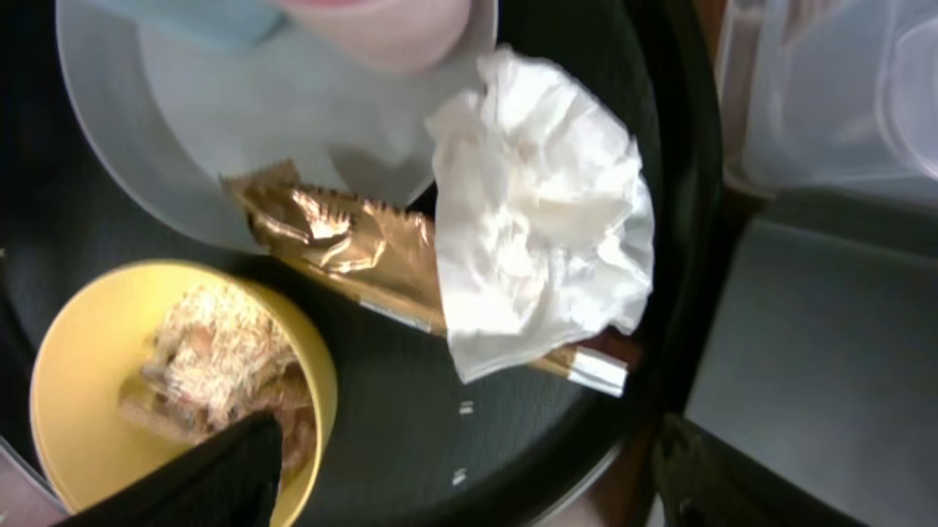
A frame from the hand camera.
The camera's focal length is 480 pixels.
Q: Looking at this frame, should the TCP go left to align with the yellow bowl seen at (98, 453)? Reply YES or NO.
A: YES
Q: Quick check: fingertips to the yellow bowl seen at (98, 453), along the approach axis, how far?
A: around 73 millimetres
